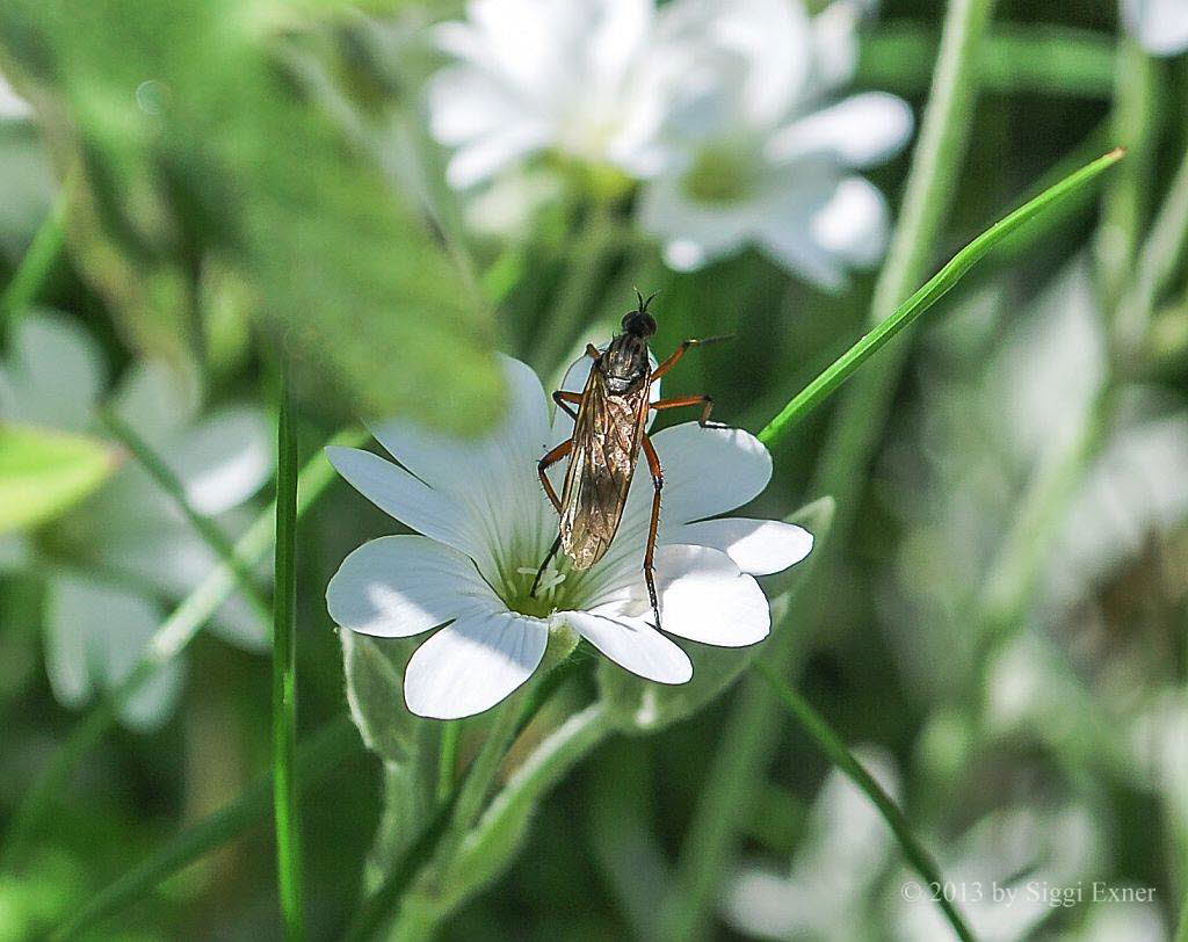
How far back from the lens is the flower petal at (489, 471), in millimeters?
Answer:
74 mm
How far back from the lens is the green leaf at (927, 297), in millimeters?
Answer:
72 mm
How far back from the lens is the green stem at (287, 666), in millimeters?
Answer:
70 mm
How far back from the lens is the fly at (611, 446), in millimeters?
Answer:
76 mm
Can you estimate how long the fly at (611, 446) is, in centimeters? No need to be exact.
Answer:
1 cm
